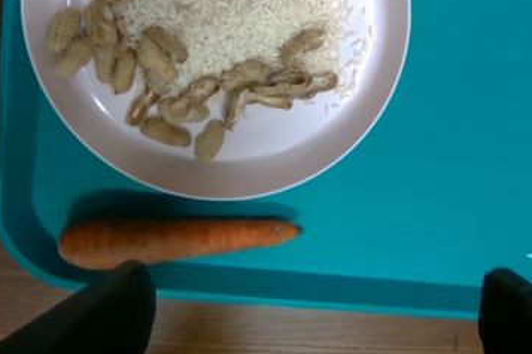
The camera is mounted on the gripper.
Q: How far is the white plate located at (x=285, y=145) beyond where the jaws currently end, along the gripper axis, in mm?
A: 169
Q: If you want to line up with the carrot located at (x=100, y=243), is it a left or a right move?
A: left
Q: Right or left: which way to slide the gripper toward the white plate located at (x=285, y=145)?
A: left
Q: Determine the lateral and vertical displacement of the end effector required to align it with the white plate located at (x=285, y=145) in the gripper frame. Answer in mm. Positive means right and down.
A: [-19, 63]
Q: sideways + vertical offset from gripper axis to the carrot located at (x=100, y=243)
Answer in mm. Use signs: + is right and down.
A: [-114, 99]
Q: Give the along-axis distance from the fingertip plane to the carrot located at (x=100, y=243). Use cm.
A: 12.6
